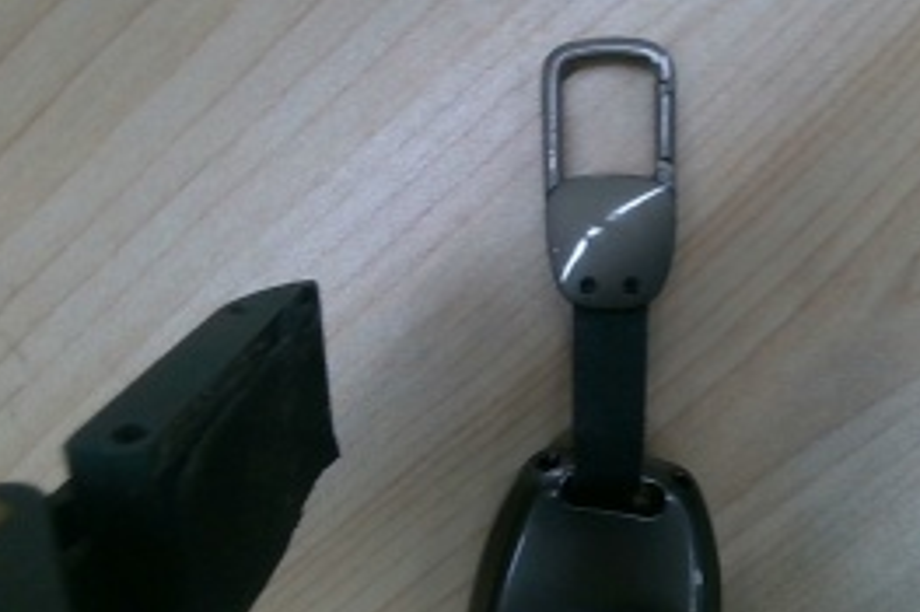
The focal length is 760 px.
1. How long is the metal key clip in actual size? No need to be exact.
Best guess, 43 millimeters.
2. In this image, is the metal key clip narrower than 40 millimeters? True or false?
True.
3. What is the depth value of the metal key clip? No need to be exact.
I'd say 121 millimeters.
